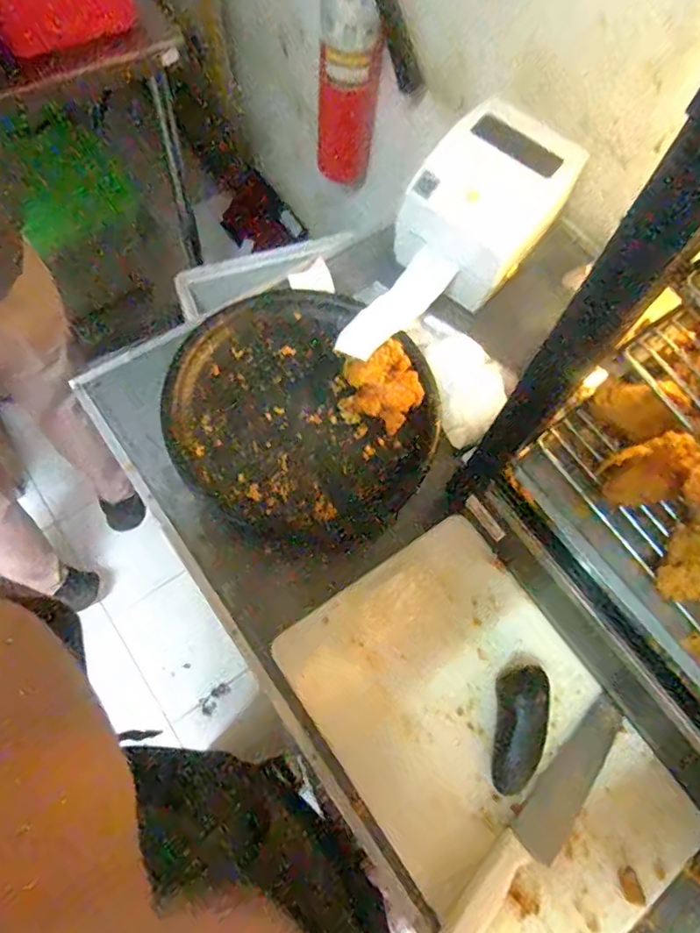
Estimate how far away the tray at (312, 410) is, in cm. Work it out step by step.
Endpoints: (160, 419), (439, 419)
Physical size ≈ 36.2 cm
Size in the image = 439 - 160 = 279 px
Focal length ≈ 570 px
Distance from the camera = focal length × physical size / size in the image = 570 × 36.2 / 279 = 74.0 cm
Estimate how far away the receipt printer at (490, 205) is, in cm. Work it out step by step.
Endpoints: (559, 133), (447, 296)
Physical size ≈ 28.2 cm
Size in the image = √((559 - 447)² + (296 - 133)²) = 198 px
Distance from the camera = focal length × physical size / size in the image = 570 × 28.2 / 198 = 81.2 cm
